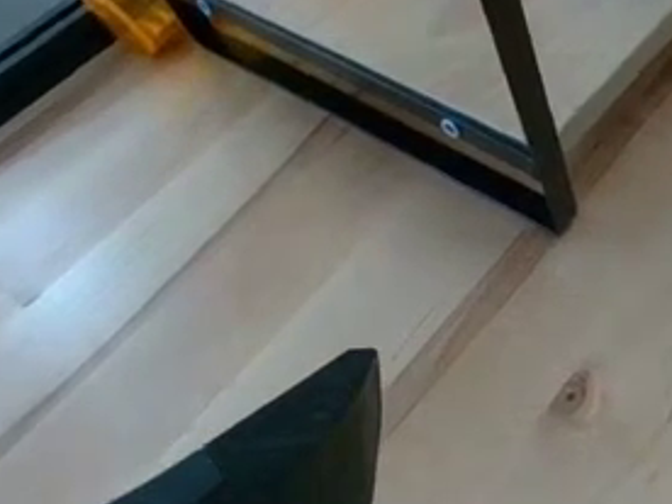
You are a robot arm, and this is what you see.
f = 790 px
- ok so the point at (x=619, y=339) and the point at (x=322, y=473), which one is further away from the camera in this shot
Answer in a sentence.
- The point at (x=619, y=339) is the more distant one.
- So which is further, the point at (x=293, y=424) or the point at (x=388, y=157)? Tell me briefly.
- the point at (x=388, y=157)
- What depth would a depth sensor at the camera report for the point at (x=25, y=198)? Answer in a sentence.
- I'd estimate 14 inches.
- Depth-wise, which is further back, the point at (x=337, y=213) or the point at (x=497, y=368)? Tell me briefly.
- The point at (x=337, y=213), by depth.
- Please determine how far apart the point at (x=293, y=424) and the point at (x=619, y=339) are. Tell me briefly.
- About 7 inches apart.
